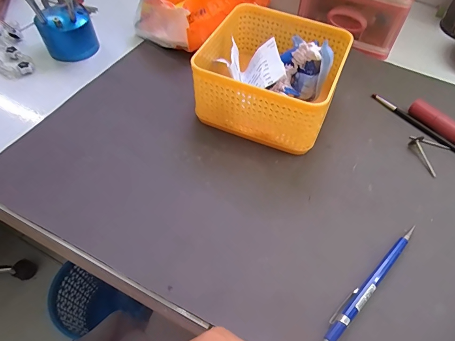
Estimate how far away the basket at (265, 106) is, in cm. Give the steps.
Edge pixels: (192, 55), (330, 103)
Physical span ≈ 15.2 cm
Span in pixels = sqrt((330 - 192)^2 + (103 - 55)^2) = 146 px
Focal length ≈ 320 px
Distance from the camera = focal length * physical span / span in pixels = 320 * 15.2 / 146 = 33.3 cm
